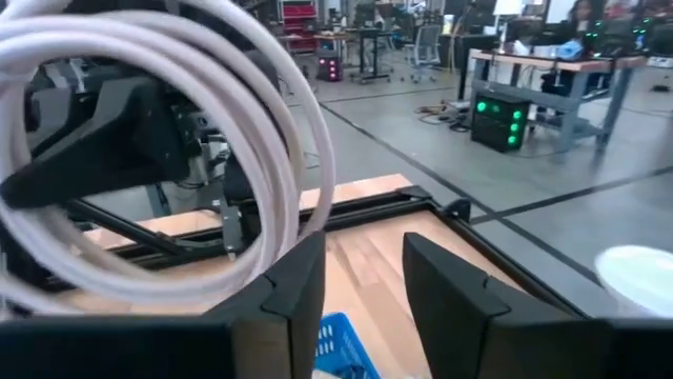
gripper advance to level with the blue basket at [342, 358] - 217 mm
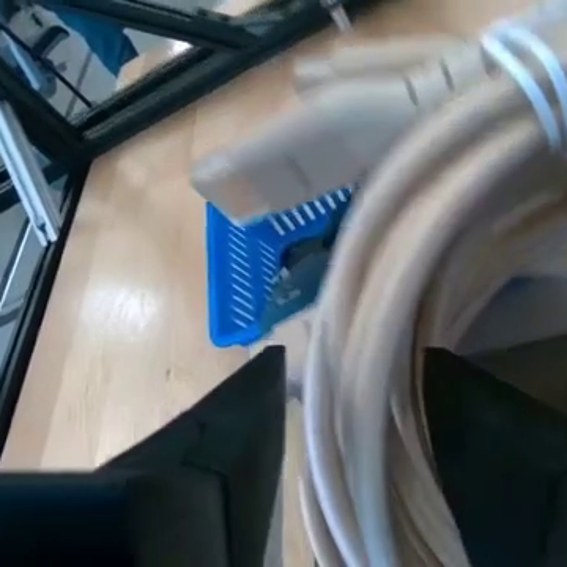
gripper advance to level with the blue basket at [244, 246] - 164 mm
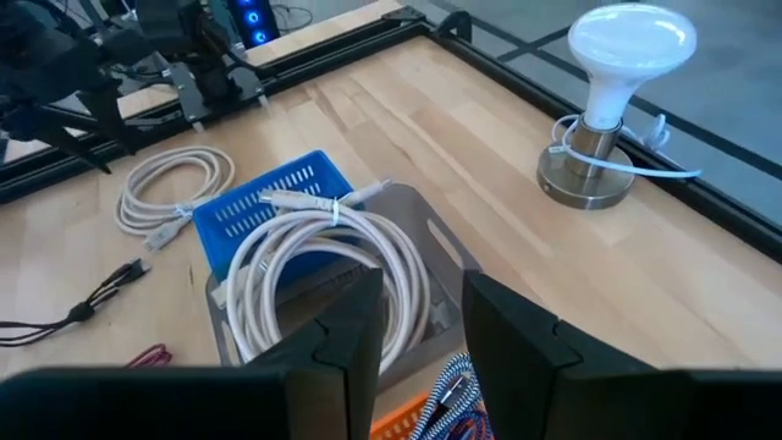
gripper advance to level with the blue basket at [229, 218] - 311 mm
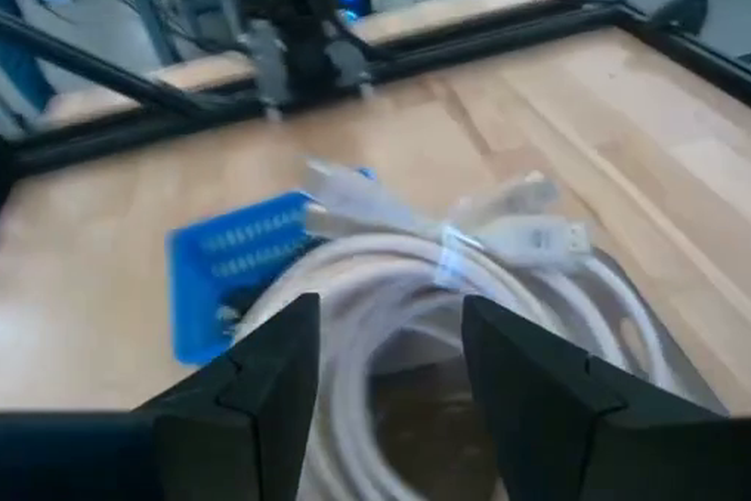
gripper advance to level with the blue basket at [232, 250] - 227 mm
